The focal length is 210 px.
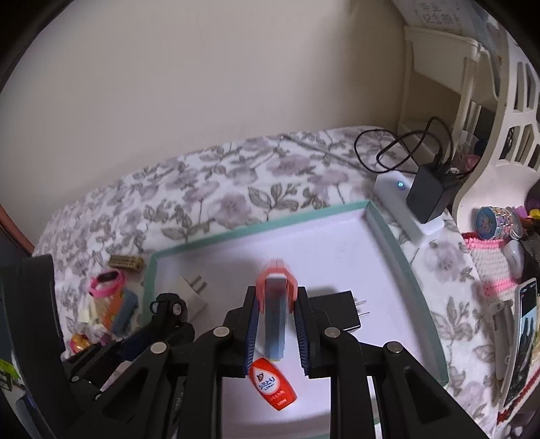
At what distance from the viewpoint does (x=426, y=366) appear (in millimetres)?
140

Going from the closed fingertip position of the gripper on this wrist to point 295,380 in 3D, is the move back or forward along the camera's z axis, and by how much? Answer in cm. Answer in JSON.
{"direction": "forward", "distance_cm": 3.5}

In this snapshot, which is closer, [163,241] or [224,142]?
[163,241]

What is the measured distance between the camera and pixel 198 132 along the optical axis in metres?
0.433

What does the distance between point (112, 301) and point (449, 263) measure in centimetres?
46.9

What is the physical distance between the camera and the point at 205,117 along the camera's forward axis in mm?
406

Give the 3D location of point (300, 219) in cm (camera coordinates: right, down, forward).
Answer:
(3.3, -2.2, 24.8)

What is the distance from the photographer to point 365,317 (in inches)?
7.45

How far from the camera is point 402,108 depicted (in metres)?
0.382

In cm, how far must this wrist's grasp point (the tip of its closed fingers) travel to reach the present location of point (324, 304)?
6.9

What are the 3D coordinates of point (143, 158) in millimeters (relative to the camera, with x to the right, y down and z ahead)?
(-354, -215, 454)

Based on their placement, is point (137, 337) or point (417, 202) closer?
point (137, 337)

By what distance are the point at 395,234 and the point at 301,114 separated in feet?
1.159

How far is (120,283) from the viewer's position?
0.800ft

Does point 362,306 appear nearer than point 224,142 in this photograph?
Yes

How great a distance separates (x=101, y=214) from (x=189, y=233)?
1.074 feet

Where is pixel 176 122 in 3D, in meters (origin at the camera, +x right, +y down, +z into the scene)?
(-0.233, -0.277, 0.401)

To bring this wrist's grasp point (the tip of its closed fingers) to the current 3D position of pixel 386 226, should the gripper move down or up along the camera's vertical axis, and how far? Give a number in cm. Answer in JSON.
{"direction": "up", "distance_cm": 5.0}

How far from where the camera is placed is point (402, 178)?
25.6 cm

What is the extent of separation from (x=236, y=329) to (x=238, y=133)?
18.64 inches

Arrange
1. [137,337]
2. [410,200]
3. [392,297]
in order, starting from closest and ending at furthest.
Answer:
[137,337] → [392,297] → [410,200]

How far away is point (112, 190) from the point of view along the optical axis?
43.7cm

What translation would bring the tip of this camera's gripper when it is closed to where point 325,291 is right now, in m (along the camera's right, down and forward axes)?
(0.055, 0.021, 0.084)

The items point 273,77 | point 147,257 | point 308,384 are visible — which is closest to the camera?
point 308,384

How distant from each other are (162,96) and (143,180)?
0.685 feet

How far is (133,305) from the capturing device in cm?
22.9

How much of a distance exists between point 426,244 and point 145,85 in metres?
0.619
